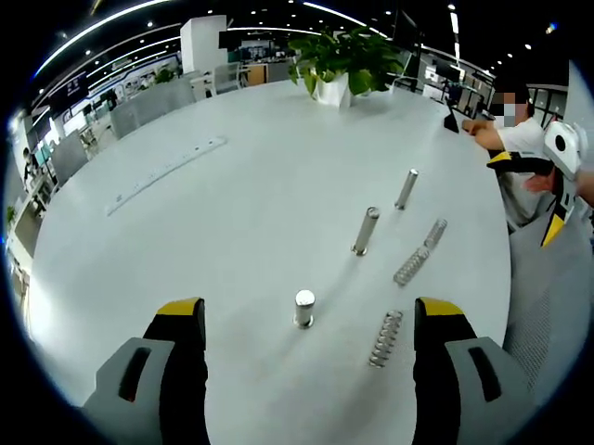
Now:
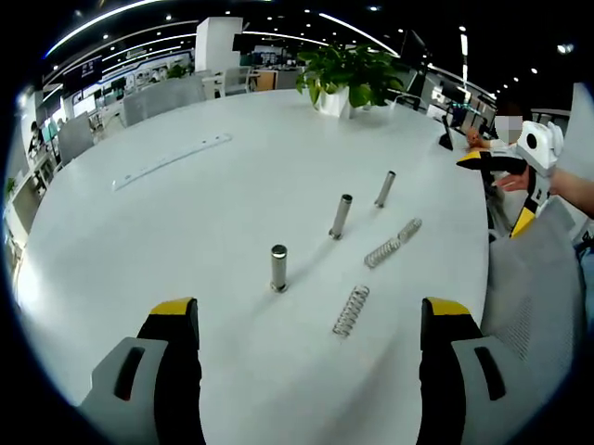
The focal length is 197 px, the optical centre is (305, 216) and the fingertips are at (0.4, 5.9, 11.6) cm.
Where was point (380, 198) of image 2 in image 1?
[400, 200]
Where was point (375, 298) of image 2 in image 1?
[408, 320]
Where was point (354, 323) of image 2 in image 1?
[388, 352]
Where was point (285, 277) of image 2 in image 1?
[311, 315]
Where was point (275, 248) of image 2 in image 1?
[299, 296]
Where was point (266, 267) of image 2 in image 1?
[289, 301]
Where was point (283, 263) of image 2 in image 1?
[311, 309]
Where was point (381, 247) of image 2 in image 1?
[410, 260]
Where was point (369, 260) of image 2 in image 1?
[399, 278]
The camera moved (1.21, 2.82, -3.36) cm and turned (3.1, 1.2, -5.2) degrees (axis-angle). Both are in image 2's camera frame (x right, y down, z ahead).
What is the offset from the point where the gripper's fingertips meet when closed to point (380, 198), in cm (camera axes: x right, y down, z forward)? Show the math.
In image 1: (400, 200)
Lens distortion: small
Corrected for the turn = (400, 200) rotated by (-3.1, -1.2, 5.2) degrees = (395, 219)
Parallax in y = 219 − 198 = 21 px
Pixels from centre = 219 − 216 = 3 px
Depth = (focal length × move down − pixels from centre × move ahead) / parallax = (197 × 2.82 − 3 × (-3.36)) / 21 = (555.54 − (-10.08)) / 21 = 565.62 / 21 = 26.9 cm
Right of the camera ≈ 10.8 cm
Down from the camera ≈ -2.5 cm
Offset = (right, down, depth) − fingertips = (10.8, -2.5, 26.9) − (0.4, 5.9, 11.6) = (10.4, -8.4, 15.3) cm
If I closed now, would that point be between the fingertips? no
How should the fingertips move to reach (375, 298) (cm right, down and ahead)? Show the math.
In image 1: (408, 320)
Lens distortion: too large to triangulate
Depth ≈ 17.6 cm
Right of the camera ≈ 7.0 cm
Down from the camera ≈ 8.2 cm
Offset = (right, down, depth) − fingertips = (7.0, 8.2, 17.6) − (0.4, 5.9, 11.6) = (6.6, 2.3, 6.0) cm
If I closed now, would that point be between the fingertips? no
